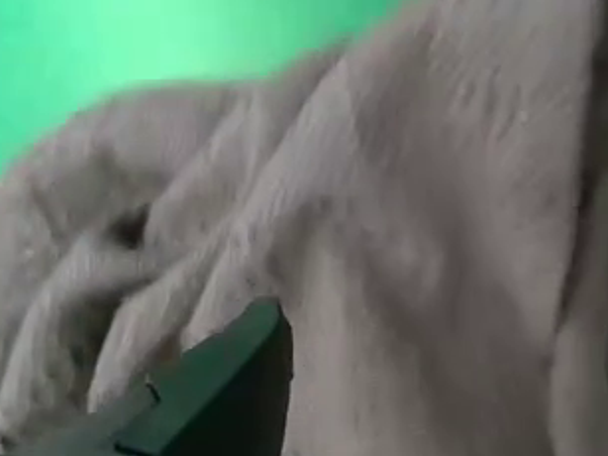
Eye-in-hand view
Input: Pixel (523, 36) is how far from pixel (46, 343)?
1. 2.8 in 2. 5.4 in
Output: 2.
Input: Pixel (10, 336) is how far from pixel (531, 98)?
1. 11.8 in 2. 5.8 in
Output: 2.
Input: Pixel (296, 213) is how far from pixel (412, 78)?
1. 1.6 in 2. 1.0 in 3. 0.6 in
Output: 1.
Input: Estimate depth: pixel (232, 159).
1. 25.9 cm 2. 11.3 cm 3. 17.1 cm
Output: 3.
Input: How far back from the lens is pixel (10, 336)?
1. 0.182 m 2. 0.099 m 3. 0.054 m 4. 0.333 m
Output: 1.
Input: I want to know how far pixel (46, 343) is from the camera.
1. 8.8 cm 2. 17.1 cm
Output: 2.
